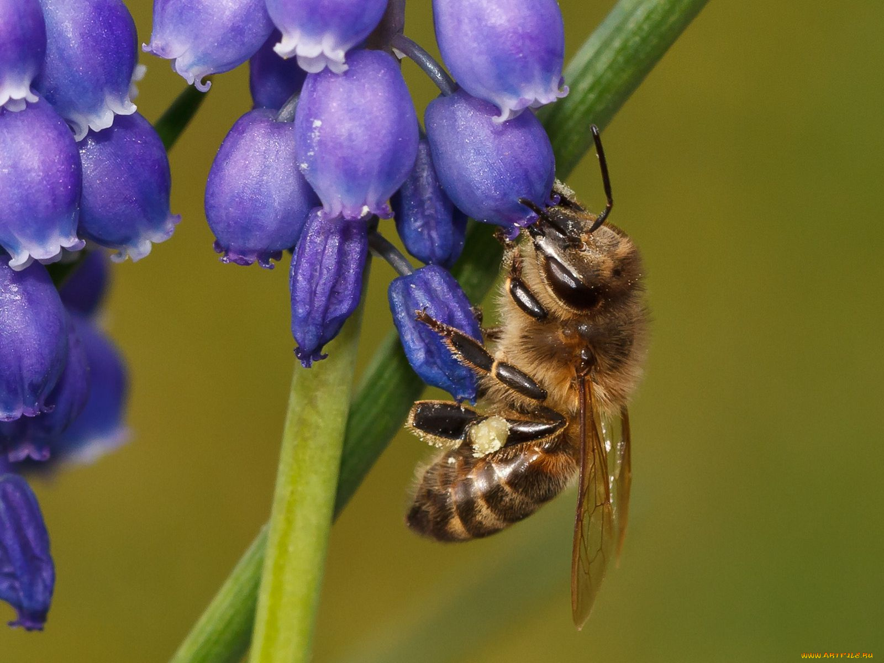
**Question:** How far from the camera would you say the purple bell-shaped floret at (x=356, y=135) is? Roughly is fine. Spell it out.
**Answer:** forty-six millimetres

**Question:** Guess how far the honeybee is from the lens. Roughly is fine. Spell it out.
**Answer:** sixty-four millimetres

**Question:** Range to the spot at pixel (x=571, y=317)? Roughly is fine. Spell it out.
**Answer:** sixty-three millimetres

